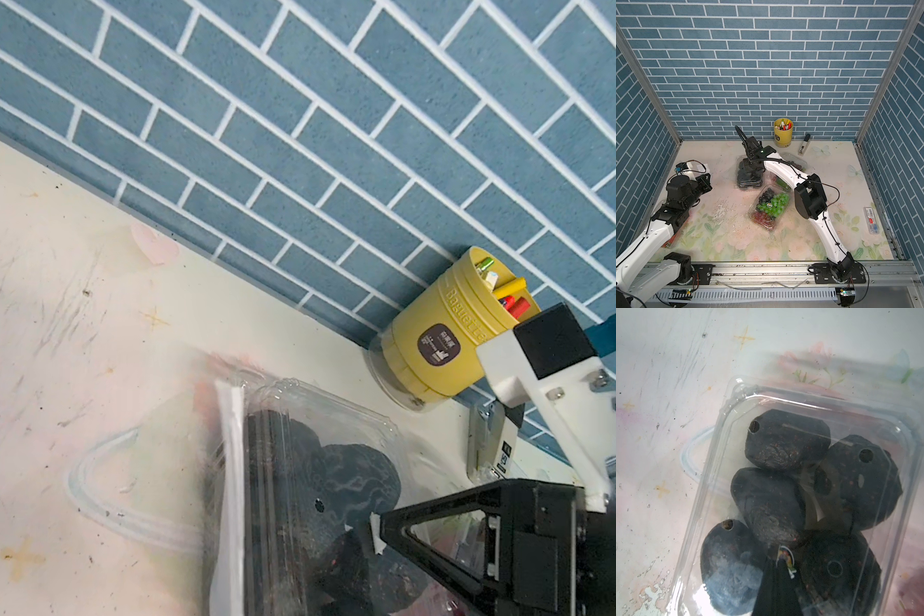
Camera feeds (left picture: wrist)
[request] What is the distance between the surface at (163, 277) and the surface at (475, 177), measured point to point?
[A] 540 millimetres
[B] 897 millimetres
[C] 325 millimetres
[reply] C
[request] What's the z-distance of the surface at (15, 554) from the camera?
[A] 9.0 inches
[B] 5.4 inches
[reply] A
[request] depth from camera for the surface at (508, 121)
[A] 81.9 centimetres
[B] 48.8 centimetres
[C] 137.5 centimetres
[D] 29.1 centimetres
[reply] B
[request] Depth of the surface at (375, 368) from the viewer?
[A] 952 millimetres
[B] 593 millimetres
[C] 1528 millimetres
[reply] B
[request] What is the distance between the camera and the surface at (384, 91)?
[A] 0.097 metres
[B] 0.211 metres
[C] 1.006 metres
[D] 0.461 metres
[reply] D
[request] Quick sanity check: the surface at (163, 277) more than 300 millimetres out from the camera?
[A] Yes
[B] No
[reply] A
